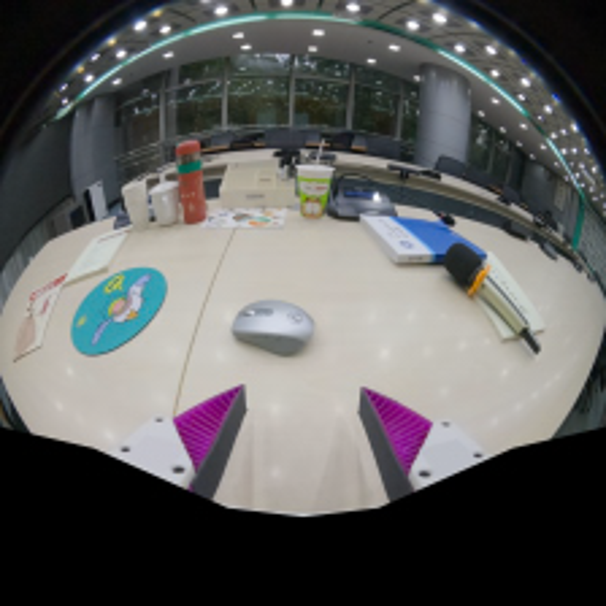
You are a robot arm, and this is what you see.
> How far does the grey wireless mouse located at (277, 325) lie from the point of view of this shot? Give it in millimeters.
About 259 millimeters
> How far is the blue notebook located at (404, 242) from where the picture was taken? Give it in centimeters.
About 45.6 centimeters
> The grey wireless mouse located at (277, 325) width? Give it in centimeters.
About 5.7 centimeters
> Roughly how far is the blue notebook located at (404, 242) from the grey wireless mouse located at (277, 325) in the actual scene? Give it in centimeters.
About 34.6 centimeters
